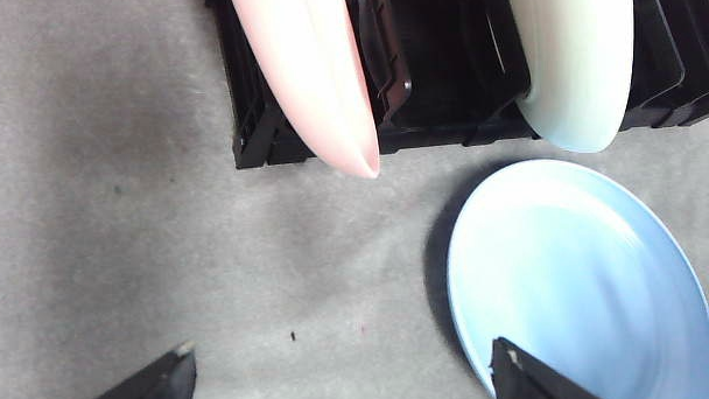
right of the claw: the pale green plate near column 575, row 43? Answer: yes
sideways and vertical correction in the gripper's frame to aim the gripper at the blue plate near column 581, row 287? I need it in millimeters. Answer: right by 166 mm and down by 99 mm
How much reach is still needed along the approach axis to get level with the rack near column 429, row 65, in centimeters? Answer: 27.4 cm
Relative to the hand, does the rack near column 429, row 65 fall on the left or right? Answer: right
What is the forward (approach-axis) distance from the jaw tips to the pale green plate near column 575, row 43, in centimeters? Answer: 14.4 cm
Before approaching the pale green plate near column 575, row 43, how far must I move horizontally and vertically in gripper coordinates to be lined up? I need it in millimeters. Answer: right by 101 mm and up by 65 mm
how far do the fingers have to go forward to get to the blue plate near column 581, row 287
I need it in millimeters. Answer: 231 mm
